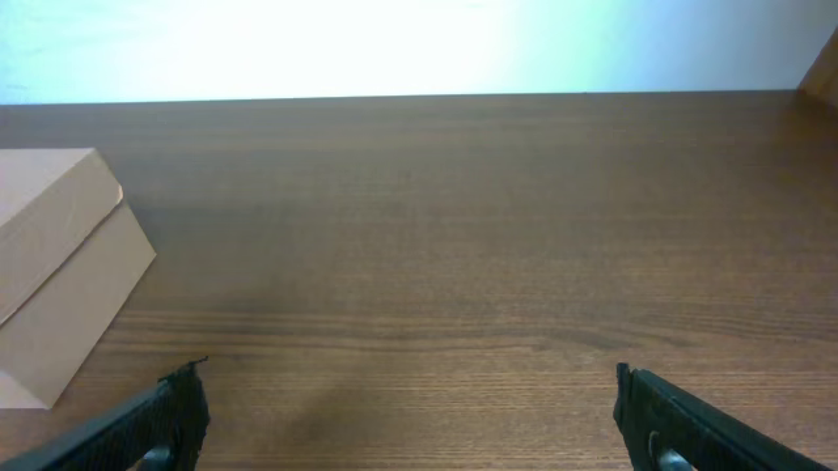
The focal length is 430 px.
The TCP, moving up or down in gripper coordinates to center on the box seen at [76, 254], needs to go 0.050 m down.
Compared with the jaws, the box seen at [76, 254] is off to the left.
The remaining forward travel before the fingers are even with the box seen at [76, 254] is 0.161 m.
